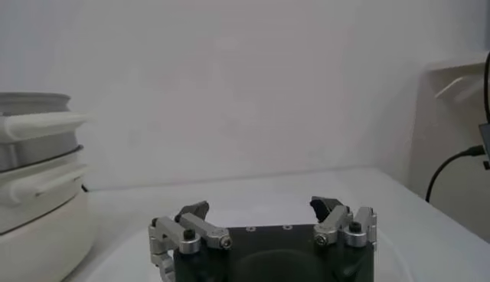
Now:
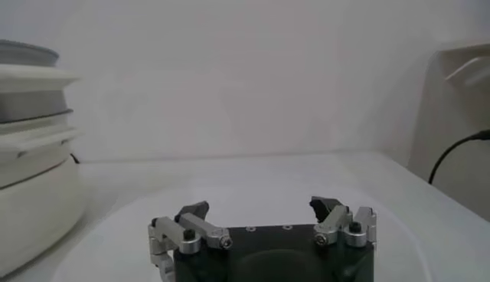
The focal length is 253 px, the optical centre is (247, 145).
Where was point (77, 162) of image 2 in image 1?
[86, 191]
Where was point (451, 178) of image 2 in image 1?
[450, 193]
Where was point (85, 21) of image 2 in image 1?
[92, 58]
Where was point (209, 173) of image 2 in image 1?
[212, 197]
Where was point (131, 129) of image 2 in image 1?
[136, 156]
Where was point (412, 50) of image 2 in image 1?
[401, 71]
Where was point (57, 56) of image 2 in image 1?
[68, 98]
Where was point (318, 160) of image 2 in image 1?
[317, 180]
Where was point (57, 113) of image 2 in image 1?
[69, 152]
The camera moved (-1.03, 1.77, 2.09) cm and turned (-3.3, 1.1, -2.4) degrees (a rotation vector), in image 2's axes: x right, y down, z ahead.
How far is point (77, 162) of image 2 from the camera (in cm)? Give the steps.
Same point in image 1: (86, 191)
Lens distortion: small
Corrected for the turn = (86, 191) rotated by (3.3, -1.1, 2.4) degrees = (79, 170)
Disparity in y = 170 - 162 = 8 px, too small to triangulate
Estimated depth ≈ 63.4 cm
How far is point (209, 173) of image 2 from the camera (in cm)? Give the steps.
Same point in image 1: (212, 197)
Lens distortion: small
Corrected for the turn = (212, 197) rotated by (3.3, -1.1, 2.4) degrees = (206, 181)
Disparity in y = 181 - 173 = 8 px, too small to triangulate
Estimated depth ≈ 49.4 cm
